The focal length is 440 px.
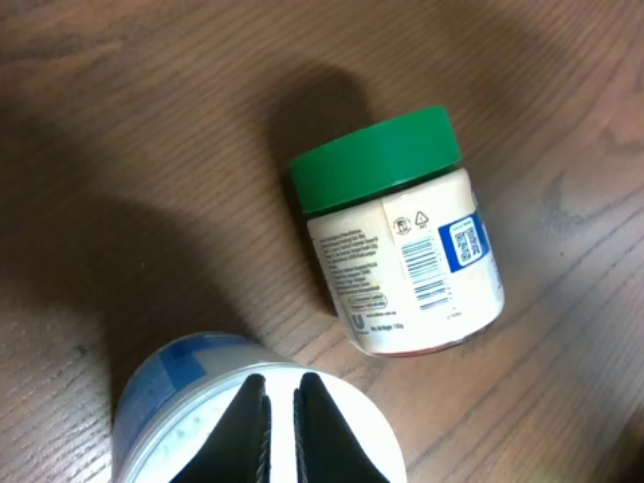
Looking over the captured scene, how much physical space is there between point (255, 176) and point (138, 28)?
78 mm

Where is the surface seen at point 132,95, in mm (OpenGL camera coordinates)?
(-78, 60, -172)

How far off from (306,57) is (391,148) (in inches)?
3.43

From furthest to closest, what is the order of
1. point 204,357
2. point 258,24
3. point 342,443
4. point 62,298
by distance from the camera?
point 258,24
point 62,298
point 204,357
point 342,443

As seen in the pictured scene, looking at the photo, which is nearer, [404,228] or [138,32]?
[404,228]

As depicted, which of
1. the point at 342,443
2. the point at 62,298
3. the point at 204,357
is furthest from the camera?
the point at 62,298

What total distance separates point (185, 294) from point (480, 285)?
0.12 metres

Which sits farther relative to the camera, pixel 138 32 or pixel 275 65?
pixel 275 65

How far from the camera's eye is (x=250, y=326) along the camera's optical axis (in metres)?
0.19

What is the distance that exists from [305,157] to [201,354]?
0.259 ft

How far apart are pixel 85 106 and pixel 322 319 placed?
0.14 m

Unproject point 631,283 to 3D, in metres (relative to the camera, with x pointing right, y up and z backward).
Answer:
(0.208, -0.029, -0.311)

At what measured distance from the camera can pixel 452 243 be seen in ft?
0.51

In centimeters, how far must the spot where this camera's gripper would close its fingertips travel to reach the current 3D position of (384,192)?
8.2

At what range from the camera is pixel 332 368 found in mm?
207

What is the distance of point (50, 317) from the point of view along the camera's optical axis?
0.509ft

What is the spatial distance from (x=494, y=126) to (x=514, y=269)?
83mm

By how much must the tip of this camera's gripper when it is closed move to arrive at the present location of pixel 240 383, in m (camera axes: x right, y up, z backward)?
(-0.011, -0.002, -0.014)

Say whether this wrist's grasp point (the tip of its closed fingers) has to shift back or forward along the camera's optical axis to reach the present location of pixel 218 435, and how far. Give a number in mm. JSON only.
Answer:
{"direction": "back", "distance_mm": 31}

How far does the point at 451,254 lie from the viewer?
15.5 centimetres

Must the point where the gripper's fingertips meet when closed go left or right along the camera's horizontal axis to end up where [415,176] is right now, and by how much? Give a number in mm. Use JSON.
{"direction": "right", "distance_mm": 41}

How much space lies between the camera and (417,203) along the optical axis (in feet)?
0.50

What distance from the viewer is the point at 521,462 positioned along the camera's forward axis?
25.9 cm

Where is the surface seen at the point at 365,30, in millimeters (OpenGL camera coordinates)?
(22, 108, -224)

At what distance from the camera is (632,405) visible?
12.06 inches

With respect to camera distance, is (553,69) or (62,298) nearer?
(62,298)

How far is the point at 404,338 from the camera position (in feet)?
0.52
